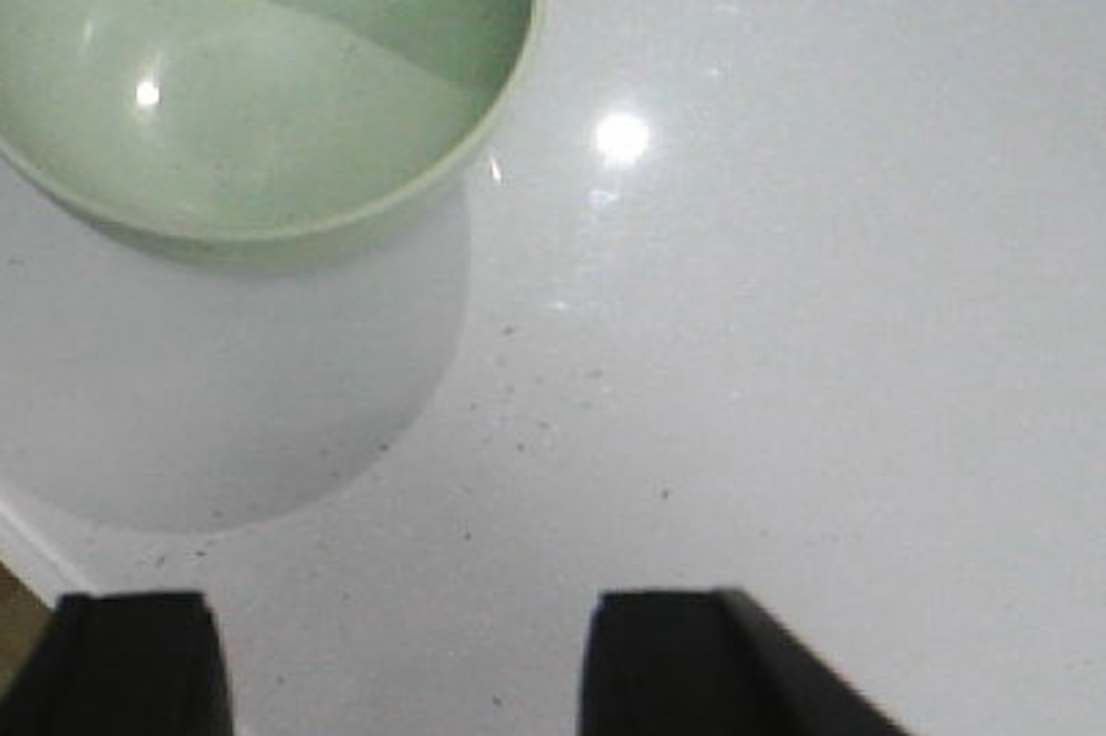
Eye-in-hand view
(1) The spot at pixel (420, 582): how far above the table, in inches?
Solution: About 0.0 in
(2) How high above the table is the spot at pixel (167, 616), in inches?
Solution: About 7.5 in
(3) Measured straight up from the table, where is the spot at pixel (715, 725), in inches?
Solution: About 7.8 in
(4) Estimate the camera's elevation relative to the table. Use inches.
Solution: About 11.6 in
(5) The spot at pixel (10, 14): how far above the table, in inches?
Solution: About 1.9 in
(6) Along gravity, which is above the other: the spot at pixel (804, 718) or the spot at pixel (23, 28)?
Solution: The spot at pixel (804, 718)
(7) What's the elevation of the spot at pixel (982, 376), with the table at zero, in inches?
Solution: About 0.0 in
